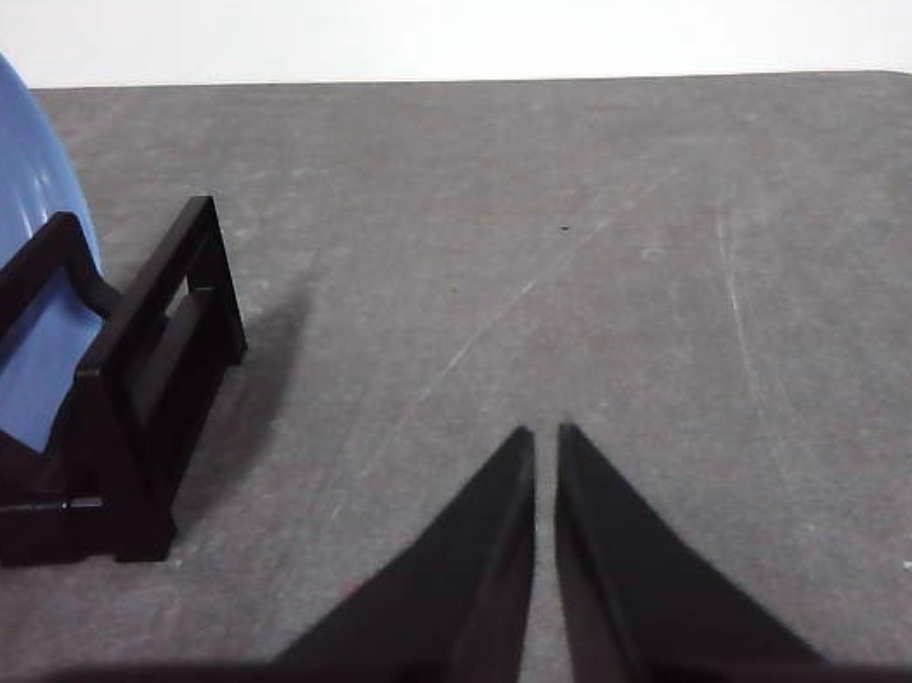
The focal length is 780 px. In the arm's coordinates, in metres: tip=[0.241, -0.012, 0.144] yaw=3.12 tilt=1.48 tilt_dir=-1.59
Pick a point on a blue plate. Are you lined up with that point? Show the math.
Blue plate: at (30, 181)
Going straight down, the gripper lands: below the picture
Offset right in the picture: about -0.208 m
Offset up in the picture: about 0.205 m
Picture right, in the arm's axes = (cos(yaw), sin(yaw)) = (cos(3.12), sin(3.12)) = (-1.000, 0.022)
Picture up, in the arm's axes = (-sin(yaw), cos(yaw)) = (-0.022, -1.000)
Move = offset right * picture right + offset up * picture up = -0.208 * (-1.000, 0.022) + 0.205 * (-0.022, -1.000) = (0.203, -0.210) m
Target = tip + move = (0.241, -0.012) + (0.203, -0.210) = (0.444, -0.222) m
Distance to move = sqrt(0.203^2 + (-0.210)^2) = 0.292 m
Lined up (within 0.02 m)? 0.292 >= 0.02, so no
